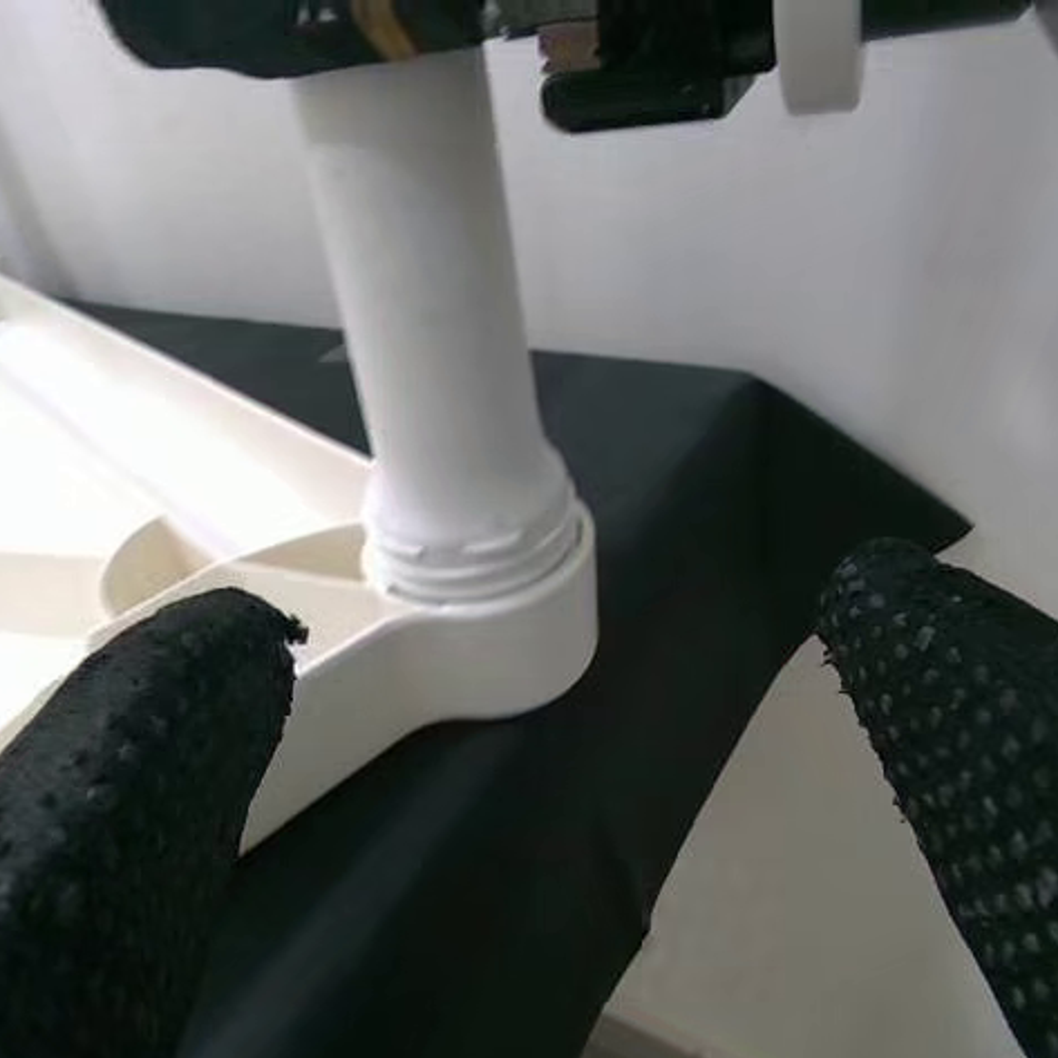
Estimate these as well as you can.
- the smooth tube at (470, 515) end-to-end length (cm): 10.8
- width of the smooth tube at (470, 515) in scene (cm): 3.8
